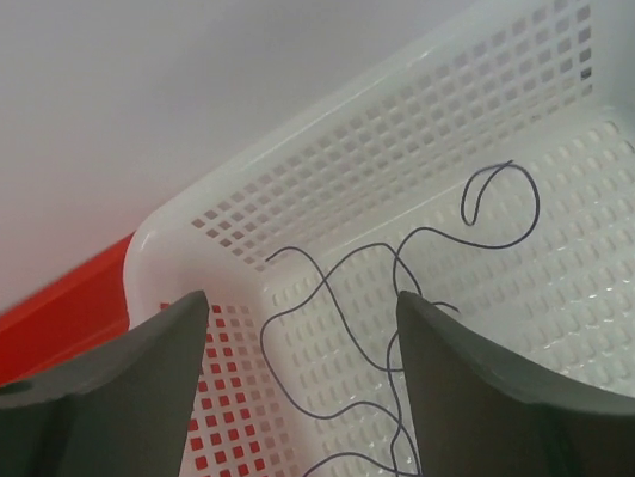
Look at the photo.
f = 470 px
Which sits in front relative to the camera, point <68, 129> or point <482, 264>?
A) point <482, 264>
B) point <68, 129>
B

Which sits in front relative to the camera, point <264, 245> or point <104, 19>?
A) point <104, 19>
B) point <264, 245>
A

Which sits in front relative to the camera, point <614, 283> or point <295, 322>?
A) point <614, 283>
B) point <295, 322>
A

